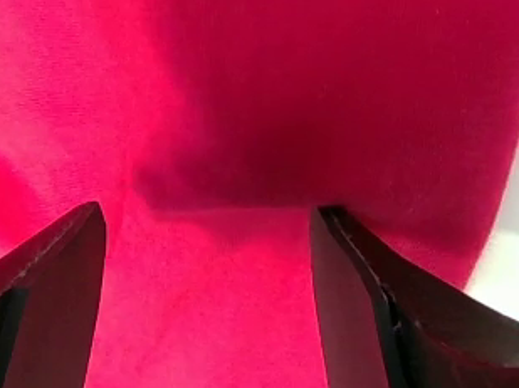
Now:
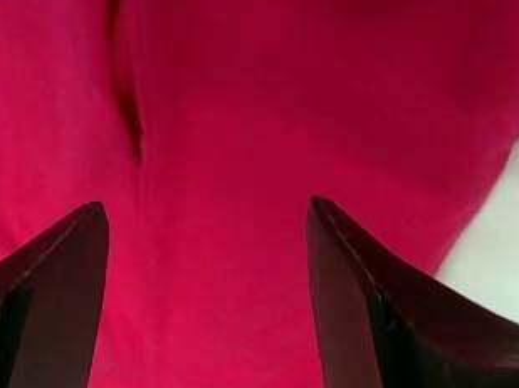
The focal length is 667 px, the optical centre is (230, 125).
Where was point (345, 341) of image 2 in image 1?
on the gripper
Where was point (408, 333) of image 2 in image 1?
on the gripper
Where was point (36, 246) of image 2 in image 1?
on the gripper
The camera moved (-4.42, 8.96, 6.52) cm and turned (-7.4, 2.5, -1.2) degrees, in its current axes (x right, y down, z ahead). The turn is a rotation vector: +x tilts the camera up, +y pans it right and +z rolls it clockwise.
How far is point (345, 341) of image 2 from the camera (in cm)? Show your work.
In image 1: it moves with the camera, so can't triangulate
Estimated depth ≈ 9.4 cm
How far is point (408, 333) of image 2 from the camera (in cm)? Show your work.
In image 1: it moves with the camera, so can't triangulate
Estimated depth ≈ 7.5 cm
